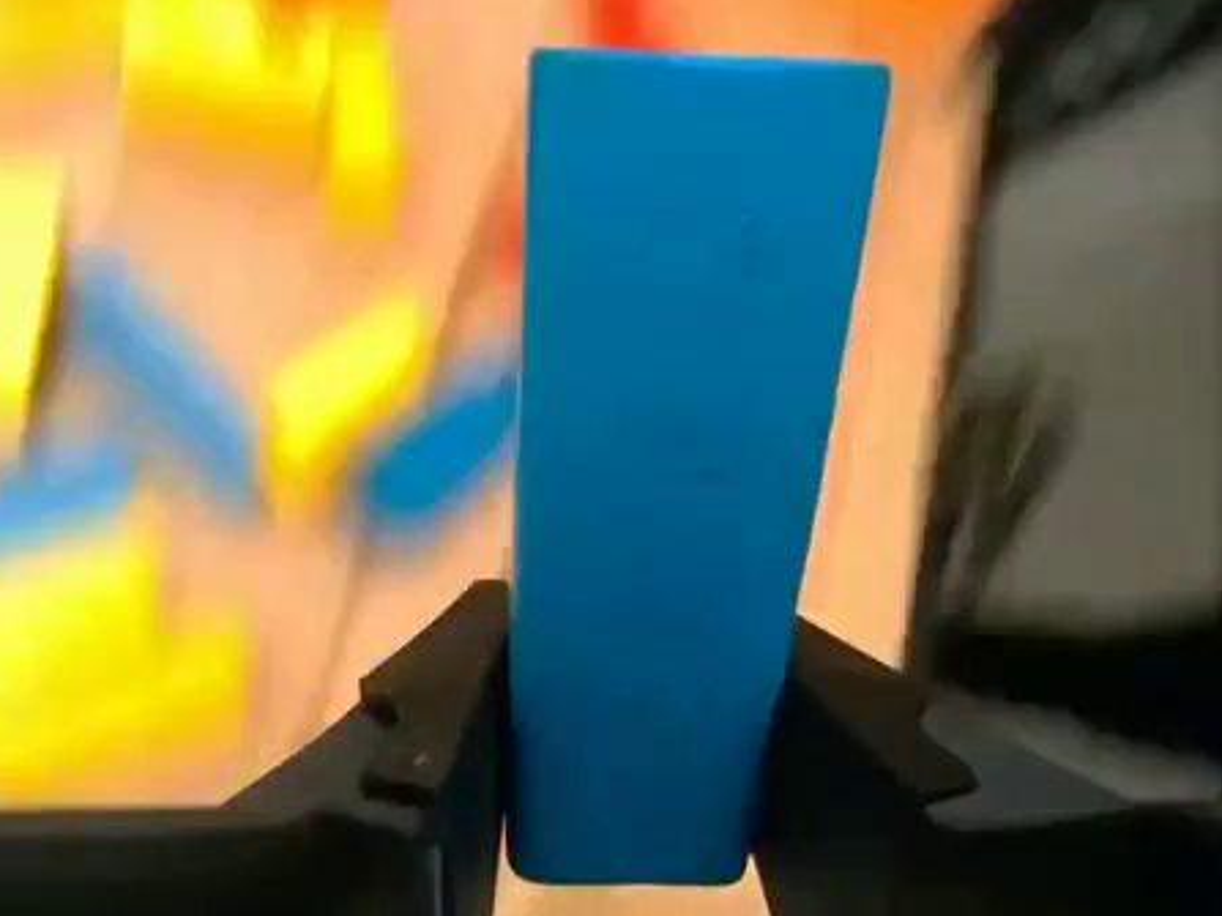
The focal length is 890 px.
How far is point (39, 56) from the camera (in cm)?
27.6
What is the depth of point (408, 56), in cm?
33.7
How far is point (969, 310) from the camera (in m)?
0.45
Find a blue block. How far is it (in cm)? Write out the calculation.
Position in the image: (682, 447)
Endpoints: (517, 464), (820, 477)
Size in pixels = sqrt((820 - 517)**2 + (477 - 464)**2) = 303 px
True size ~ 2.6 cm
Depth = focal length * true size / size in pixels = 890 * 2.6 / 303 = 7.6 cm
